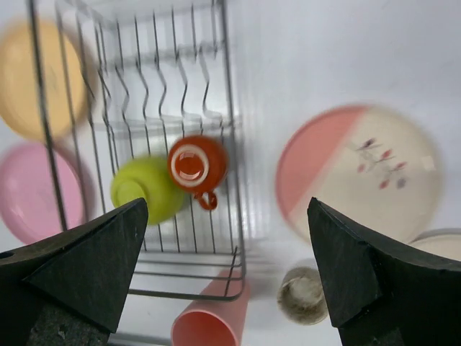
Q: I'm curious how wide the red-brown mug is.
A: 73 mm
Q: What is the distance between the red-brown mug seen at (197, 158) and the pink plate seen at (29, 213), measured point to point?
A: 401 mm
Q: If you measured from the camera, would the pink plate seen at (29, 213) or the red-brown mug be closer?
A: the red-brown mug
